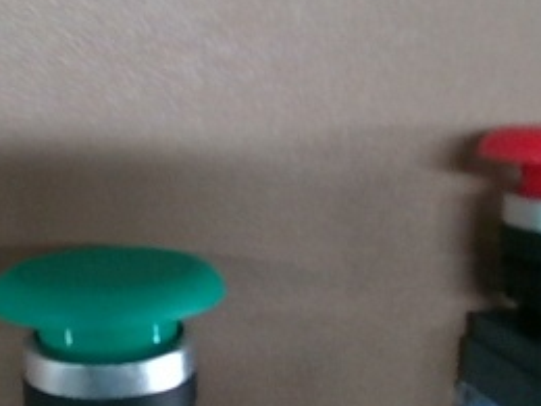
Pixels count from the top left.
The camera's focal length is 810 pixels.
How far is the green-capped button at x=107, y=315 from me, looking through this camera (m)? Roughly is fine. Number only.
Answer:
0.13
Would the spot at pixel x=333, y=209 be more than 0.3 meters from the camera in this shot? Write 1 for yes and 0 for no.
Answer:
0
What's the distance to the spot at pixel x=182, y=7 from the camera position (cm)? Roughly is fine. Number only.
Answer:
15
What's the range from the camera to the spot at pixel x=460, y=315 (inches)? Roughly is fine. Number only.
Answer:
7
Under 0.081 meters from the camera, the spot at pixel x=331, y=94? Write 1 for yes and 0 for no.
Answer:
0
